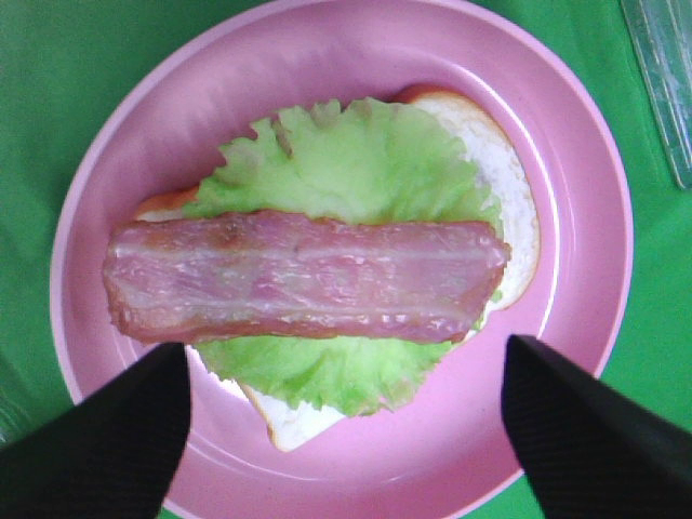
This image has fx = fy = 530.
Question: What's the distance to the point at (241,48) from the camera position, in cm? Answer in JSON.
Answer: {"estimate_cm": 16.9}

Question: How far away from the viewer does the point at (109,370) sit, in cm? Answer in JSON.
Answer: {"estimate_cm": 18.5}

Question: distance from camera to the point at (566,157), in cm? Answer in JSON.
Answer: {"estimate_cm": 20.8}

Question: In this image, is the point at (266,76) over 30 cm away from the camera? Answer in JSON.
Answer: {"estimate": false}

